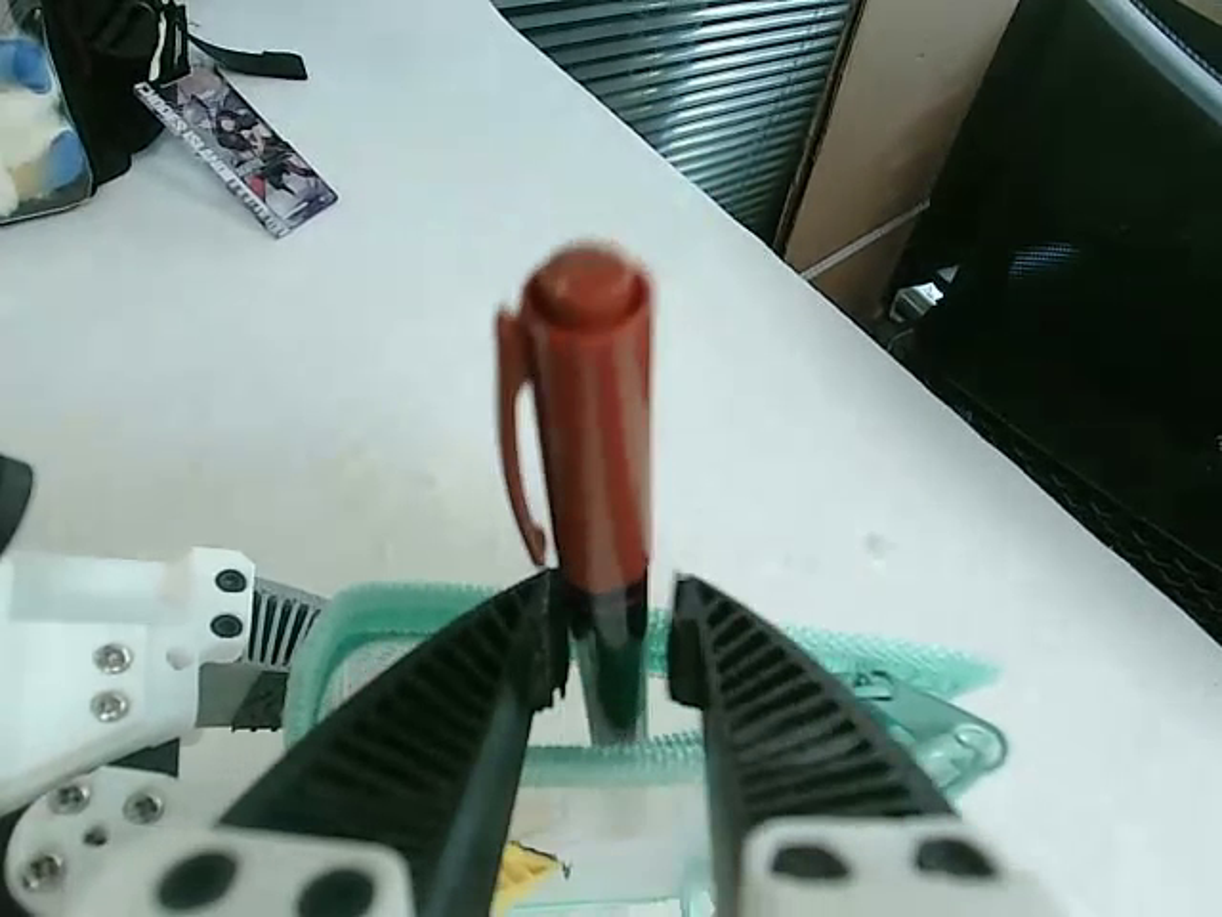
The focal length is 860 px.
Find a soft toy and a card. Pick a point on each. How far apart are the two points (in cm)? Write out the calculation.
Soft toy: at (41, 144), depth ~ 41.7 cm
Card: at (205, 113), depth ~ 48.6 cm
Difference across the image ~ 6.3 cm
Depth difference = 48.6 - 41.7 = 6.9 cm
Total distance = sqrt(difference across the image**2 + depth difference**2) = sqrt(6.3**2 + 6.9**2) = 9.3 cm
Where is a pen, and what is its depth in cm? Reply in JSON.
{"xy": [575, 342], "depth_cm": 9.4}
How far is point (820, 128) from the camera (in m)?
1.211
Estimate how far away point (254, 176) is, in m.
0.490
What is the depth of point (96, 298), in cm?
43.0
